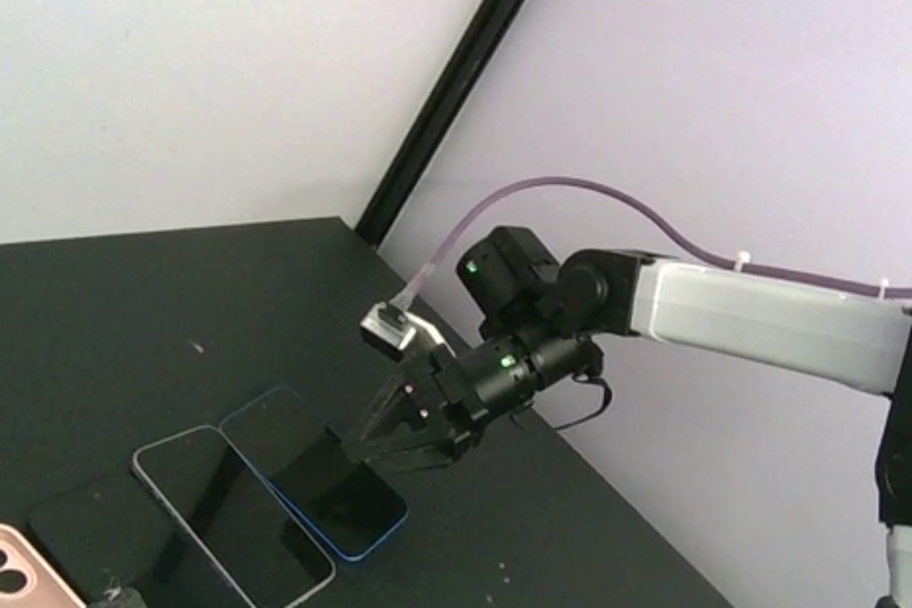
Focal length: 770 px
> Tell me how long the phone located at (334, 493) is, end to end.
151 mm
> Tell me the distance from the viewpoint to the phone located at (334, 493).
593 mm
